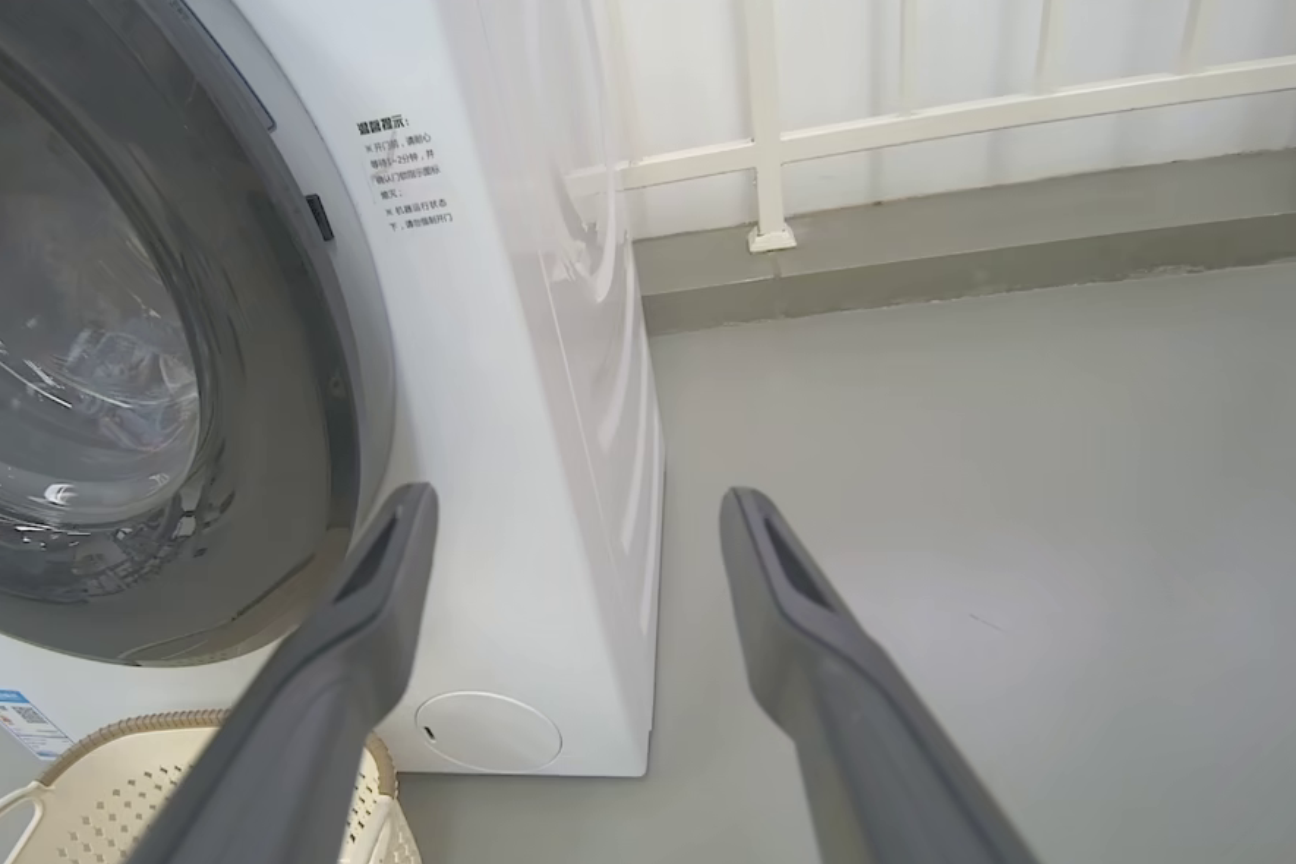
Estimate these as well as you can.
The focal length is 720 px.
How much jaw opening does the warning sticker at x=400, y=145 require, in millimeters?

about 31 mm

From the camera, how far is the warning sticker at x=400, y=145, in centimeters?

about 29.7 cm

